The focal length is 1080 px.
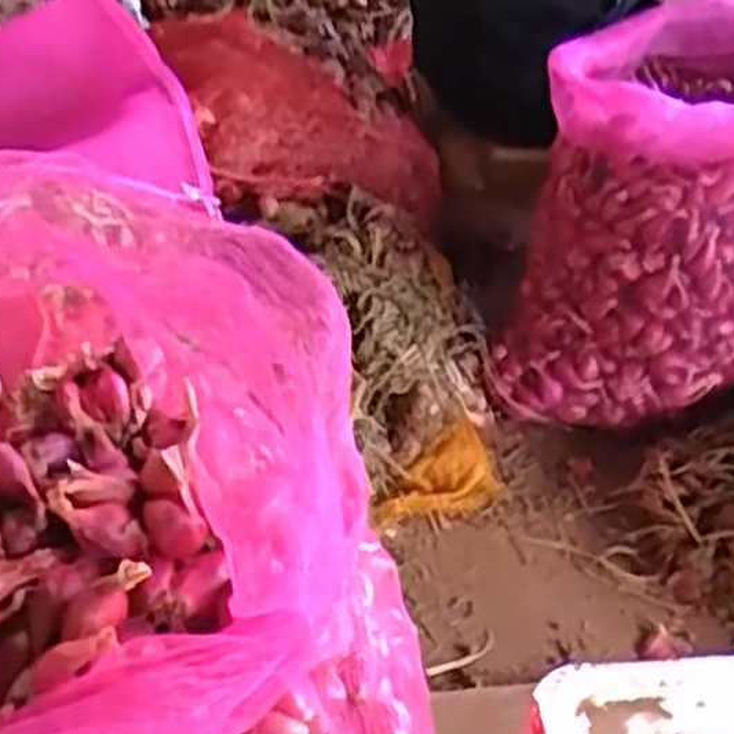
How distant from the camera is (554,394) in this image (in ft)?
4.23

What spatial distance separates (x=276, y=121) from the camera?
1.42 metres

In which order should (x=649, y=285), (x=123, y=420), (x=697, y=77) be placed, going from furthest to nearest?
(x=697, y=77) > (x=649, y=285) > (x=123, y=420)

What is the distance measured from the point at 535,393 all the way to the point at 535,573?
0.26 meters

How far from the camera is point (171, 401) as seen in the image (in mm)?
540

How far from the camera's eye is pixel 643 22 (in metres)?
1.32

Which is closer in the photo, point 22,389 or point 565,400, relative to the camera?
point 22,389

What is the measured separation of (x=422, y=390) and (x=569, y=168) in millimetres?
303

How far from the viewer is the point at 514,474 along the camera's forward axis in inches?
48.56

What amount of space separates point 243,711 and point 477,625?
0.69 metres

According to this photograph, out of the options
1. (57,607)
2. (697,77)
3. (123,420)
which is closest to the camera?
(57,607)

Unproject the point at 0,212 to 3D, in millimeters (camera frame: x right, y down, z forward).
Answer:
(-376, -158, 1132)

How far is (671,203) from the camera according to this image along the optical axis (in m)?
1.16

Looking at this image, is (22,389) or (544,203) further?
(544,203)

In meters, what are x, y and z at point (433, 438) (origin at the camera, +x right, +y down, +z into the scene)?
(0.074, 0.080, 1.200)

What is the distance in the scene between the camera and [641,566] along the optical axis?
44.33 inches

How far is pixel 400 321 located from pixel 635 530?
0.35 m

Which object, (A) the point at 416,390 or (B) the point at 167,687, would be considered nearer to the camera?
(B) the point at 167,687

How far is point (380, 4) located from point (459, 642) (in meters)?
1.42

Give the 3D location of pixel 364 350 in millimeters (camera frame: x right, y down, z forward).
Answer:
(-3, -18, 1202)

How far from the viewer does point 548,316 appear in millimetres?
1276

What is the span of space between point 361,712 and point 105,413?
0.657 feet

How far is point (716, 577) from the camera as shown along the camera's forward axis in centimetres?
109.0
